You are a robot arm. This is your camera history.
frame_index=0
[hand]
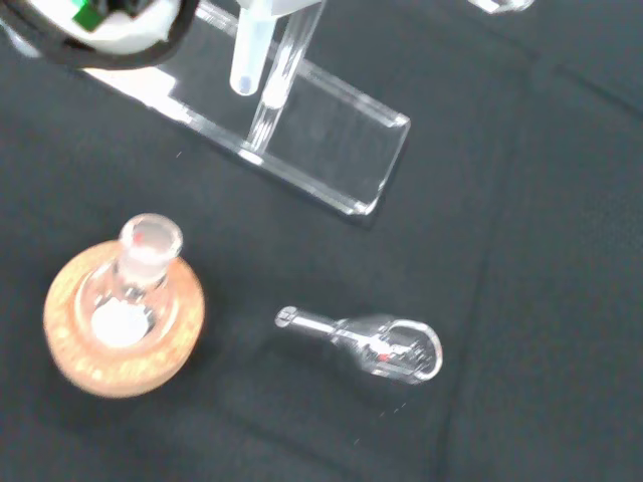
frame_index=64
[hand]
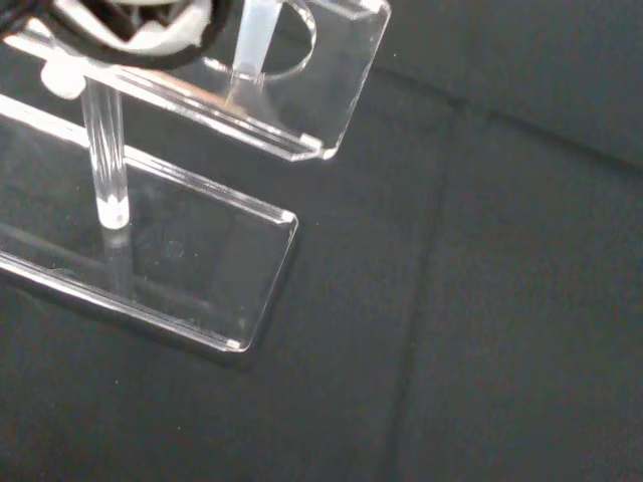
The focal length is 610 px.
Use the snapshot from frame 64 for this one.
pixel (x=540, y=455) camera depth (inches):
14
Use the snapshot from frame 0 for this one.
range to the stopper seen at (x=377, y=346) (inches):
15
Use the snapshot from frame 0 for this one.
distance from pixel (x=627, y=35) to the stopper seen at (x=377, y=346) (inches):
18
